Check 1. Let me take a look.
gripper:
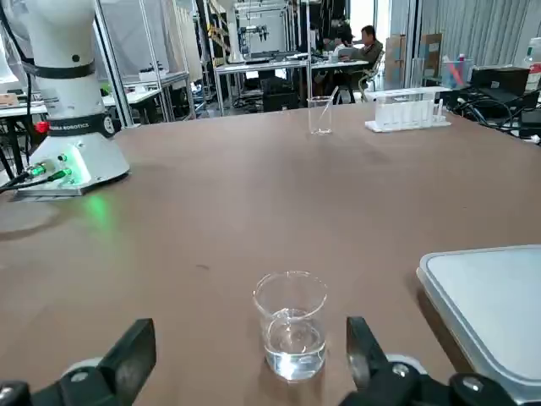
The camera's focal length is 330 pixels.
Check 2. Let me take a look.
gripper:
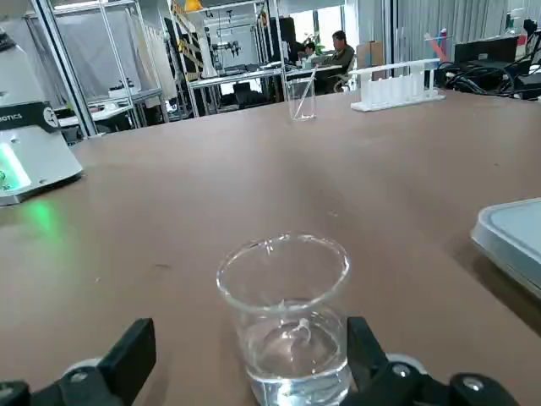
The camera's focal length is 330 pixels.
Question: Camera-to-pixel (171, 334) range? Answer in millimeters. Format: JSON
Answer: {"value_mm": 218}

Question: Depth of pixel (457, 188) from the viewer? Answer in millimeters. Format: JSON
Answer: {"value_mm": 355}

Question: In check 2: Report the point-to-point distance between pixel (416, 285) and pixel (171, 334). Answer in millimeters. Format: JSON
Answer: {"value_mm": 170}

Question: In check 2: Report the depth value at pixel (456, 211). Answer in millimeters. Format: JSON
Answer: {"value_mm": 309}

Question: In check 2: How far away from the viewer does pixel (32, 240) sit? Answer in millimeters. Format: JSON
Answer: {"value_mm": 400}

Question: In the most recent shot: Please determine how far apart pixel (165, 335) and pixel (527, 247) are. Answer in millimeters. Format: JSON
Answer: {"value_mm": 229}

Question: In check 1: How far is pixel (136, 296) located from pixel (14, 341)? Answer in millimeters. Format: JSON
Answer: {"value_mm": 119}

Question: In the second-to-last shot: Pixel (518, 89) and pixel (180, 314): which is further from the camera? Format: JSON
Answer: {"value": "pixel (518, 89)"}

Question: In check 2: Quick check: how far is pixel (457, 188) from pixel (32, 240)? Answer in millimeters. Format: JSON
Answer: {"value_mm": 503}

